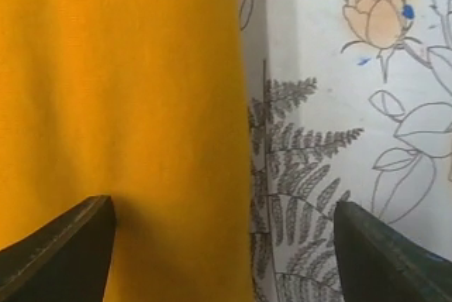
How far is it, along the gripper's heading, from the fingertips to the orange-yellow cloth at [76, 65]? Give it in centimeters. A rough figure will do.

Approx. 3 cm

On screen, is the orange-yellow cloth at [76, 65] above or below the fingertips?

Above

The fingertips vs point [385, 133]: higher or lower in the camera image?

Lower

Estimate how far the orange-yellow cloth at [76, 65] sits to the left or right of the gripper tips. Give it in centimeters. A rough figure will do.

4 cm to the left

